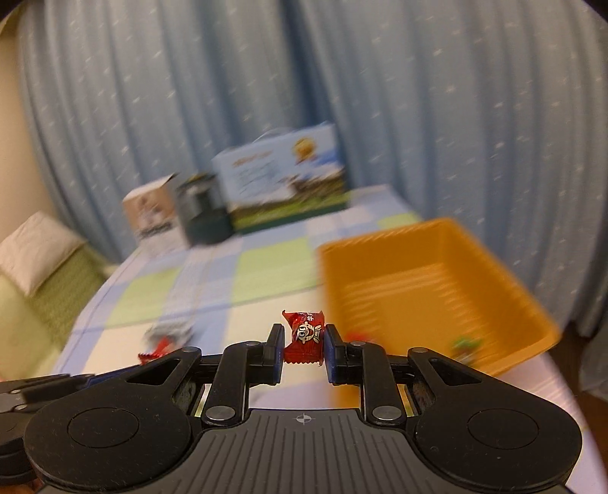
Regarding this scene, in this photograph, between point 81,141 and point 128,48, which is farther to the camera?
point 81,141

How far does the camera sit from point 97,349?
1.366 feet

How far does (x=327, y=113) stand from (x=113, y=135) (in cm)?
86.7

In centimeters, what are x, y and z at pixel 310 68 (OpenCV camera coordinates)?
(2.2, -56.8, 69.1)

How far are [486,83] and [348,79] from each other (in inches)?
15.90

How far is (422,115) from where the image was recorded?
0.659 metres

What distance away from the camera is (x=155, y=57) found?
0.692 m

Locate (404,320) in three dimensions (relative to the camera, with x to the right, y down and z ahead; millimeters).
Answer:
(128, 72, 340)

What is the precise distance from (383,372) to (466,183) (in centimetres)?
83.9

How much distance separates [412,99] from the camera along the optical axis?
2.100 feet

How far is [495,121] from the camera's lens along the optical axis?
61.6 cm

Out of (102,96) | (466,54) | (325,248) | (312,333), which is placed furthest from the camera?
(102,96)

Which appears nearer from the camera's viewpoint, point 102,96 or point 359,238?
point 359,238

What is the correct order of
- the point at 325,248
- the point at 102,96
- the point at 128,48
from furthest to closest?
1. the point at 102,96
2. the point at 128,48
3. the point at 325,248

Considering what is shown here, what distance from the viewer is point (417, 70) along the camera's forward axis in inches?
23.16

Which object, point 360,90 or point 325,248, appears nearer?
point 325,248

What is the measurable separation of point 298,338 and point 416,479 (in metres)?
0.100

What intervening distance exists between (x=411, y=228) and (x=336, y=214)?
0.269 m

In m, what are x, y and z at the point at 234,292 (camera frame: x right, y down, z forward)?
(-0.119, 0.050, 0.480)

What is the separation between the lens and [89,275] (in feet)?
3.528

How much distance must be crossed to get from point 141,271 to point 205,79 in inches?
24.37

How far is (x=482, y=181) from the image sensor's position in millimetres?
697

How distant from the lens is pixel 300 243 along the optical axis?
1.877ft
